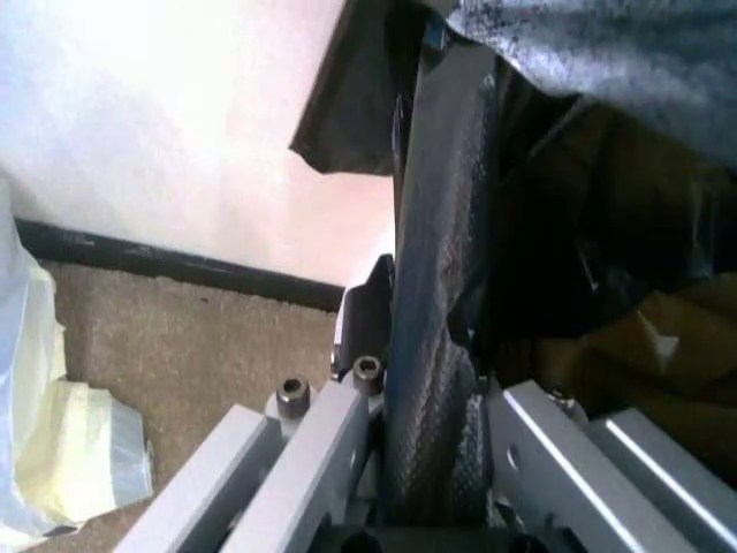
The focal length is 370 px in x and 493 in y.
point (47,59) observed depth: 28.6 centimeters.
point (154,315) observed depth: 49.2 centimeters.
point (255,346) observed depth: 53.0 centimeters.
point (164,383) observed depth: 47.0 centimeters.
point (105,466) observed depth: 37.6 centimeters.
point (180,69) observed depth: 29.5 centimeters.
